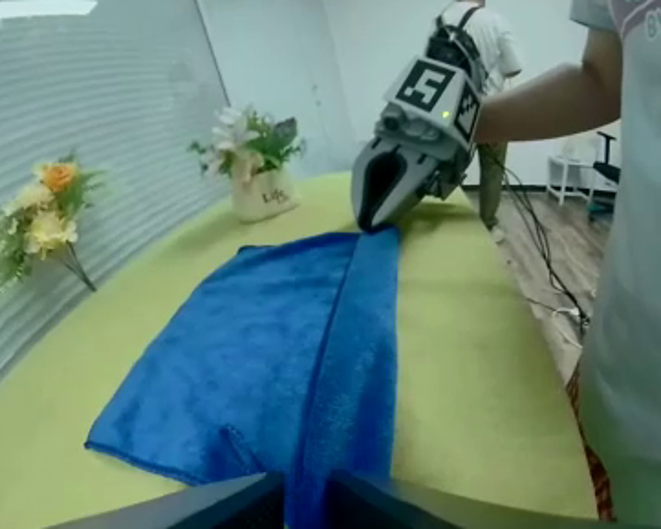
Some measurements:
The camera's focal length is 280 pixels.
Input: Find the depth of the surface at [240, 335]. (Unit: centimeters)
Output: Approx. 19.4cm
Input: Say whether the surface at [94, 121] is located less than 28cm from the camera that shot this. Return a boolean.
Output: False
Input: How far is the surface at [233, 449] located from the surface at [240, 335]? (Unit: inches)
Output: Approx. 3.7in
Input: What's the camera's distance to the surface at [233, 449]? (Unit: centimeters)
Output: Approx. 11.1cm
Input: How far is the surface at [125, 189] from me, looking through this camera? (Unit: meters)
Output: Approx. 0.507m
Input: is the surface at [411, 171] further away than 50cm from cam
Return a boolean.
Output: False
